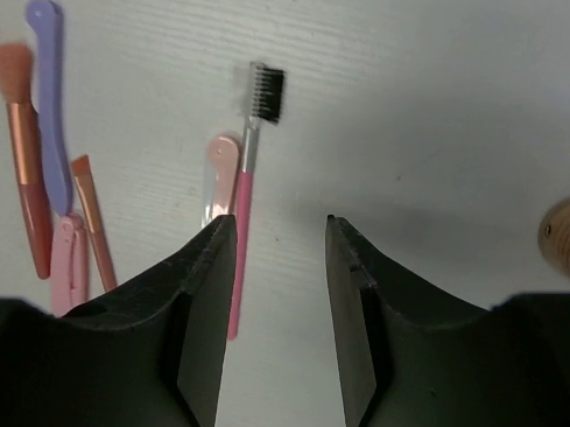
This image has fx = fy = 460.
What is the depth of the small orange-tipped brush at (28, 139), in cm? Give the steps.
True size ≈ 9.8 cm
Opposite edges: (6, 43), (51, 238)
Size in pixels = √((51 - 6)² + (238 - 43)²) = 200 px
Distance from the camera = focal length · true size / size in pixels = 460 · 9.8 / 200 = 22.5 cm
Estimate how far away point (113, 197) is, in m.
0.23
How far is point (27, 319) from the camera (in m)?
0.04
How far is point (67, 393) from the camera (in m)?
0.04
